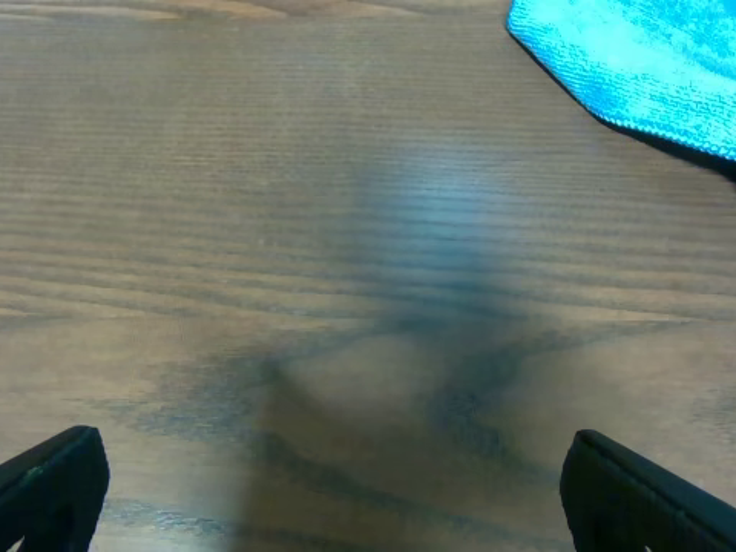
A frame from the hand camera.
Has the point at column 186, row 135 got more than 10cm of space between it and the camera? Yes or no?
Yes

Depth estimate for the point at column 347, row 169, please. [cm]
~23.0cm

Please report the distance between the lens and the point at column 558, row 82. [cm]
~25.7cm

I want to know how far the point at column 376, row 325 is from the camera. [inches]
~7.8in

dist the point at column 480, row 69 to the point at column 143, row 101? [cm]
~17.3cm

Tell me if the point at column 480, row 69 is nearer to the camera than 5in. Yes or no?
No

